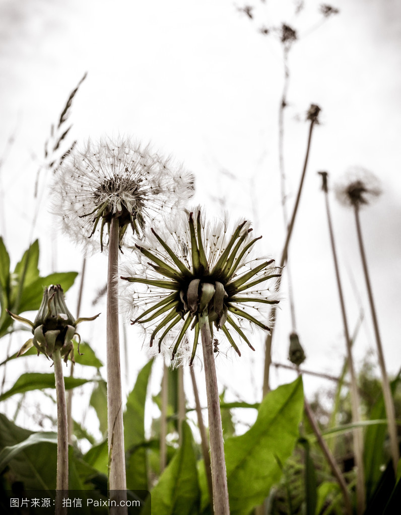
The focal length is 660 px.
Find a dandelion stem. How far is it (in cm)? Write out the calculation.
Location: (115, 377)
Edge pixels: (113, 216), (119, 513)
Span in pixels = √((119 - 113)² + (513 - 216)²) = 297 px
Physical span ≈ 7.6 cm
Distance from the camera = focal length × physical span / span in pixels = 660 × 7.6 / 297 = 16.9 cm
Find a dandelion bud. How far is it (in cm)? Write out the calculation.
Location: (52, 325)
Edge pixels: (48, 357), (57, 284)
Span in pixels = √((57 - 48)² + (357 - 284)²) = 74 px
Physical span ≈ 2.0 cm
Distance from the camera = focal length × physical span / span in pixels = 660 × 2.0 / 74 = 17.8 cm
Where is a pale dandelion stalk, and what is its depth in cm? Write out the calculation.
Location: (115, 207)
Edge pixels: (113, 509), (115, 140)
Span in pixels = √((115 - 113)² + (509 - 140)²) = 369 px
Physical span ≈ 11.5 cm
Distance from the camera = focal length × physical span / span in pixels = 660 × 11.5 / 369 = 20.6 cm
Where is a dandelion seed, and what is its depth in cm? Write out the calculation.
Location: (200, 282)
Edge pixels: (126, 291), (279, 276)
Span in pixels = √((279 - 126)² + (291 - 276)²) = 154 px
Physical span ≈ 4.4 cm
Distance from the camera = focal length × physical span / span in pixels = 660 × 4.4 / 154 = 18.9 cm
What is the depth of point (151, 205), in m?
0.209
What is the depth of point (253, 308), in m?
0.200
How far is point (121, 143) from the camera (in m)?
0.206
